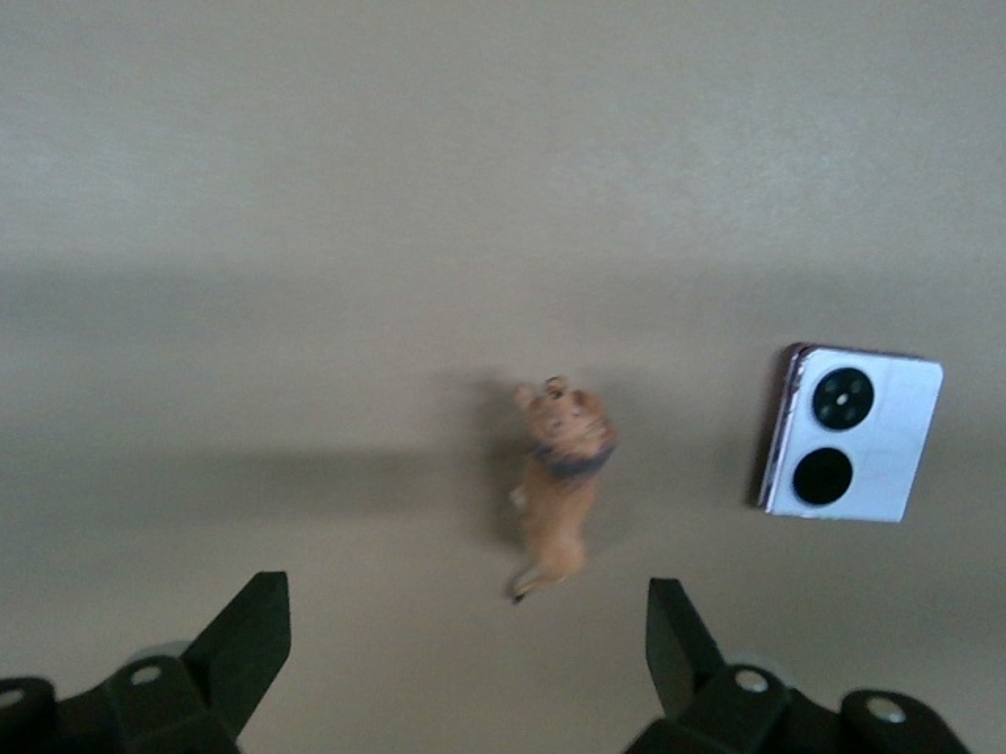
With the gripper opened to 5 inches, will the phone fit between the fingers? (Y/N)
Y
Which of the phone and the lion statue is at the greater distance from the camera? Tell me briefly.
The phone, I'd say.
